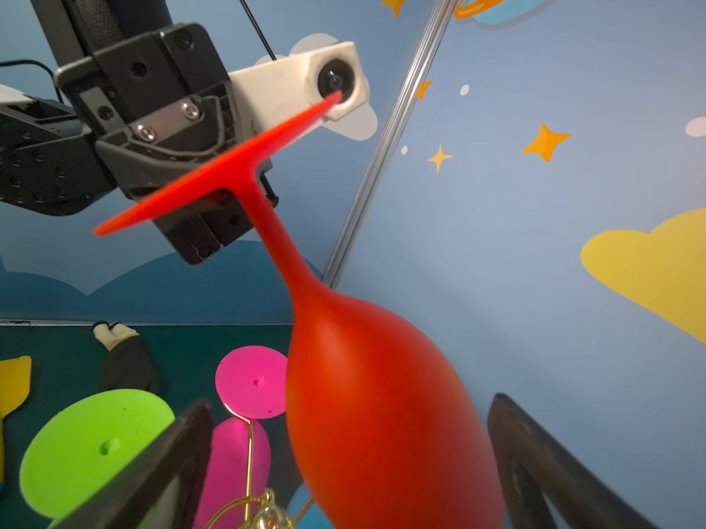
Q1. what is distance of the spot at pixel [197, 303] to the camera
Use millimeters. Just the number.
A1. 758

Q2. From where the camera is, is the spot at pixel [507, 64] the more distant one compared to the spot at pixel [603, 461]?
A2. Yep

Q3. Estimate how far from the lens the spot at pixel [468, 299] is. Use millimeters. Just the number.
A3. 548

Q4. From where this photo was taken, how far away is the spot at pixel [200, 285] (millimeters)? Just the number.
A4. 736

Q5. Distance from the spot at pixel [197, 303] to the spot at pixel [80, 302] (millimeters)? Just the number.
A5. 229

